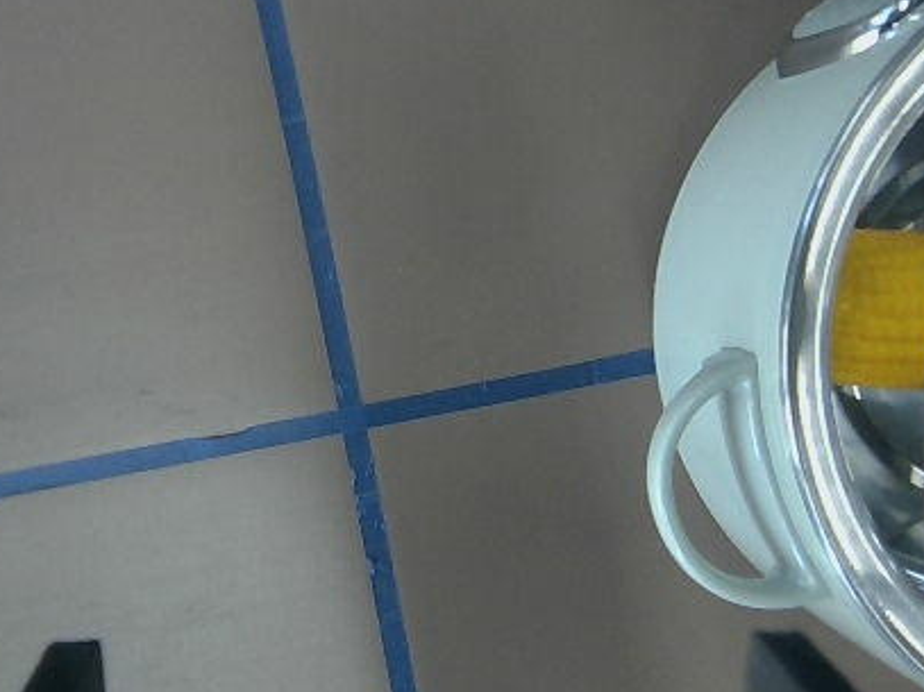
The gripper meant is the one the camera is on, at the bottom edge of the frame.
Horizontal and vertical move so the jaws point at the yellow corn?
Options: right by 158 mm and up by 41 mm | left by 158 mm and up by 41 mm | right by 158 mm and down by 41 mm | left by 158 mm and down by 41 mm
-> right by 158 mm and up by 41 mm
How much more forward travel do the fingers need to be level with the yellow corn?
Options: 82 mm | 166 mm
-> 166 mm
